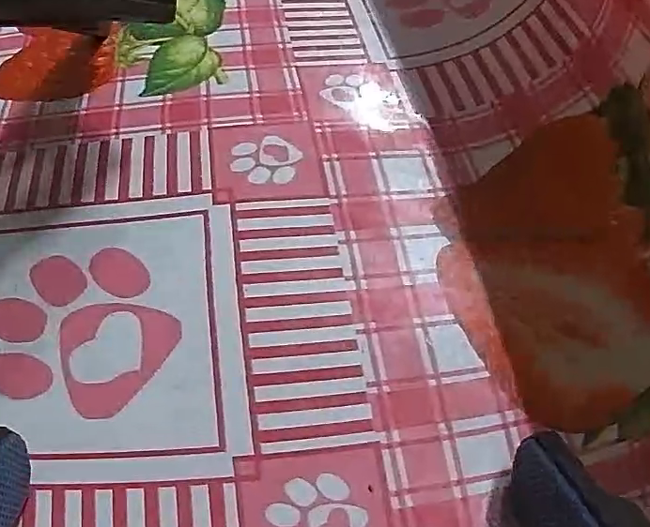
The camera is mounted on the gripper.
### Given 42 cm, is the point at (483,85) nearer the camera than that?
Yes.

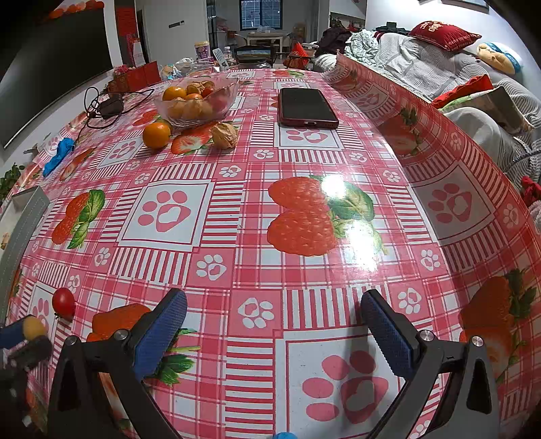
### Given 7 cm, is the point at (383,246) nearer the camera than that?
No.

